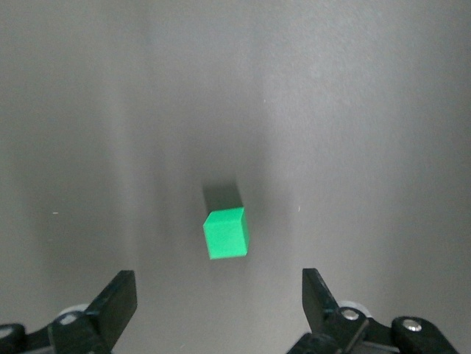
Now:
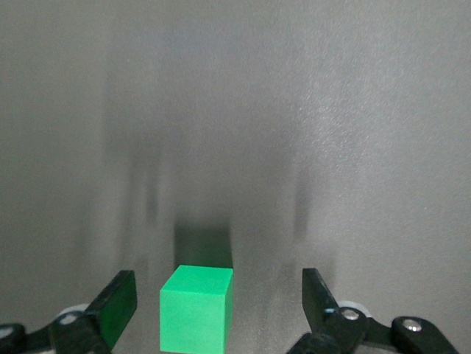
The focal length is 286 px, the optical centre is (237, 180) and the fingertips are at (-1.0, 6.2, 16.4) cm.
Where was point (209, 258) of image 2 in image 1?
[228, 203]
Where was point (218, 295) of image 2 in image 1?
[237, 221]
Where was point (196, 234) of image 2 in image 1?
[217, 189]
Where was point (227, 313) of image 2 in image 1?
[244, 230]
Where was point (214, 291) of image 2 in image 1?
[234, 218]
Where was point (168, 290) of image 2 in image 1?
[208, 224]
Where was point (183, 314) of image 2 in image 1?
[219, 235]
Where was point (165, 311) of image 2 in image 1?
[208, 236]
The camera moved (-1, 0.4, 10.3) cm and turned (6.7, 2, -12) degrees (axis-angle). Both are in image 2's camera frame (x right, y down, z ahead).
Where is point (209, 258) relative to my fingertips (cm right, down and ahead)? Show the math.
In image 1: (228, 203)
Lens distortion: small
With the camera's turn undone = (228, 203) rotated by (-6.7, -2, 12) degrees = (210, 233)
Disparity in y = 233 − 258 = -25 px
Pixels from centre = 233 − 180 = 53 px
Depth = (focal length × move down − pixels from centre × move ahead) / disparity = (286 × 0.4 − 53 × 10.3) / (-25) = (114.4 − 545.9) / (-25) = -431.5 / (-25) = 17.3 cm
Right of the camera = (x − centre x) × depth / focal length = (209 − 237) × 17.3 / 286 = -1.7 cm
Down from the camera = (y − centre y) × depth / focal length = (258 − 180) × 17.3 / 286 = 4.7 cm
Offset = (right, down, depth) − fingertips = (-1.7, 4.7, 17.3) − (-1.0, 6.2, 16.4) = (-0.7, -1.5, 0.9) cm
Would closing now pinch that exact spot? maybe
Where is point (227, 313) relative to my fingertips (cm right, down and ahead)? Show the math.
In image 1: (244, 230)
Lens distortion: small
With the camera's turn undone = (244, 230) rotated by (-6.7, -2, 12) degrees = (220, 264)
Disparity in y = 264 − 313 = -49 px
Pixels from centre = 264 − 180 = 84 px
Depth = (focal length × move down − pixels from centre × move ahead) / disparity = (286 × 0.4 − 84 × 10.3) / (-49) = (114.4 − 865.2) / (-49) = -750.8 / (-49) = 15.3 cm
Right of the camera = (x − centre x) × depth / focal length = (227 − 237) × 15.3 / 286 = -0.5 cm
Down from the camera = (y − centre y) × depth / focal length = (313 − 180) × 15.3 / 286 = 7.1 cm
Offset = (right, down, depth) − fingertips = (-0.5, 7.1, 15.3) − (-1.0, 6.2, 16.4) = (0.5, 0.9, -1.1) cm
Would closing now pinch that exact spot? yes
